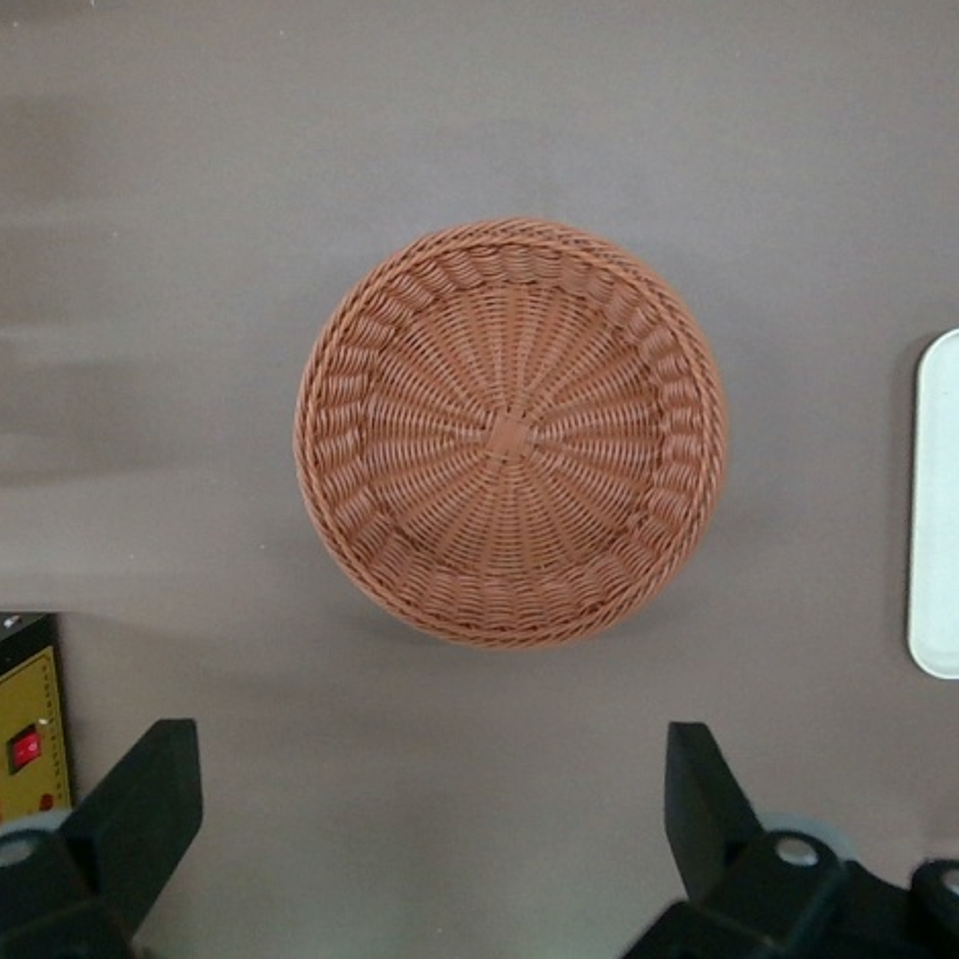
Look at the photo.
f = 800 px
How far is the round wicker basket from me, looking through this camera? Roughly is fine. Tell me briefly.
576 mm.
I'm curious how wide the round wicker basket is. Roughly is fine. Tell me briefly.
Probably around 288 mm.
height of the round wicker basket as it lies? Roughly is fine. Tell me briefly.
It stands 59 mm high.
